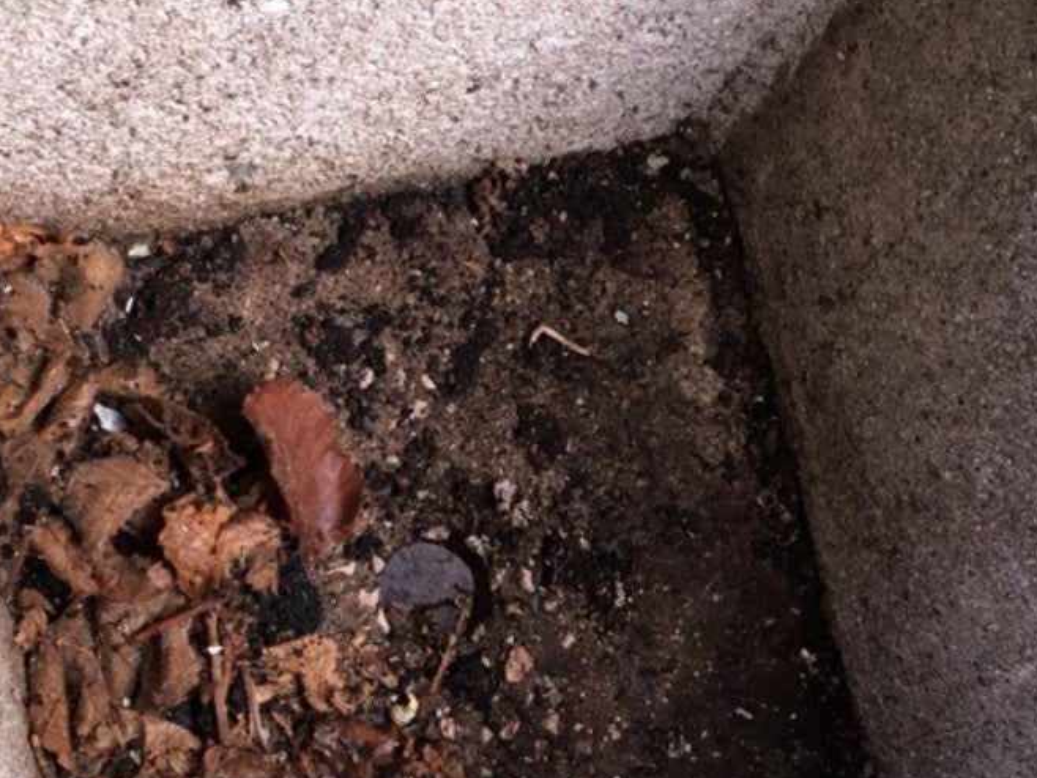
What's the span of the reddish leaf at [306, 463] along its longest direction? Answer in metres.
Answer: around 0.035 metres
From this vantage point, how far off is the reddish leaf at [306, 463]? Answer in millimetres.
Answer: The camera is 415 millimetres from the reddish leaf at [306, 463].
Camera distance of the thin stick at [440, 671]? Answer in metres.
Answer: That's 0.426 metres.
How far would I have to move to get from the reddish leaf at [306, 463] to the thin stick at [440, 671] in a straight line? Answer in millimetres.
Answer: Best guess: 50 millimetres.
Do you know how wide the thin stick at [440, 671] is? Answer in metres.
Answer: Approximately 0.002 metres.
